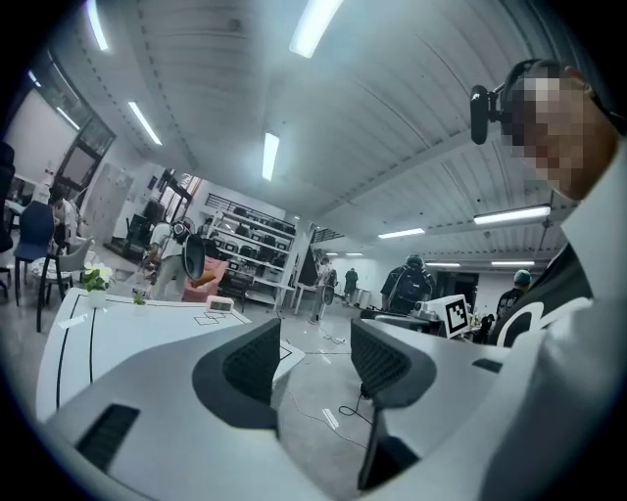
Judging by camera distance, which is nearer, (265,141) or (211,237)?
(265,141)

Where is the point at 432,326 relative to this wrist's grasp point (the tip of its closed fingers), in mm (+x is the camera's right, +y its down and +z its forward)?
(190, 77, 86)

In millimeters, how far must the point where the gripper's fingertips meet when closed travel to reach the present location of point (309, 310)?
4503

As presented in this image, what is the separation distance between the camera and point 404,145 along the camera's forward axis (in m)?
1.491

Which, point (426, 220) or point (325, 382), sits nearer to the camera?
point (325, 382)

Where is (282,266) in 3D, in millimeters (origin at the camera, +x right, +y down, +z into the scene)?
(-849, 442, 3746)

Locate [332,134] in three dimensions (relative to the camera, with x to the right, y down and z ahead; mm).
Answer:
(228, -1552, 1694)

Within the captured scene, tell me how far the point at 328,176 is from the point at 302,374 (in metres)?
3.130

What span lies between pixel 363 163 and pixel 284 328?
3.156 m

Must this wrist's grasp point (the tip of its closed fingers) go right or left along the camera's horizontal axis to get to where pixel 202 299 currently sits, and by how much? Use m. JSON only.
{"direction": "left", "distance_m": 1.608}

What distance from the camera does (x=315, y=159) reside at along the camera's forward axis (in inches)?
89.72

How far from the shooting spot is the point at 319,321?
3521 mm

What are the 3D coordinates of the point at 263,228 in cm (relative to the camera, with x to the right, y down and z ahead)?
(-132.2, -53.1, 358.9)

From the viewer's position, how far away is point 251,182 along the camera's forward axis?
11.646 feet

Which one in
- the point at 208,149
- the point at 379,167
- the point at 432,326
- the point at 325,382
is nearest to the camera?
the point at 432,326

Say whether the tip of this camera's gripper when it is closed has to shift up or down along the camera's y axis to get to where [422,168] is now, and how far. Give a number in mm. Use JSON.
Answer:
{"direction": "up", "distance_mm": 1140}

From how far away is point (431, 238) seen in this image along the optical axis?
3492mm

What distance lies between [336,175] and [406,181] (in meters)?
1.214

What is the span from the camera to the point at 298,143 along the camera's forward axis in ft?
6.542

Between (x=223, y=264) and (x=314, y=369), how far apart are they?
7.090 feet

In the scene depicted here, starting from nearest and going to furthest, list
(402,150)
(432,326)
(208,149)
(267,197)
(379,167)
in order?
(432,326), (402,150), (379,167), (208,149), (267,197)

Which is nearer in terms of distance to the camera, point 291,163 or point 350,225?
point 291,163

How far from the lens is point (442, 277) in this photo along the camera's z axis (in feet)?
15.039

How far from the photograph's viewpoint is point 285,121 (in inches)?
64.12

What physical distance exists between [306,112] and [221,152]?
2.139 m

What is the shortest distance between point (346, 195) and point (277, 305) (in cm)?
317.6

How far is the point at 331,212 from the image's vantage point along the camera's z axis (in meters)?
3.972
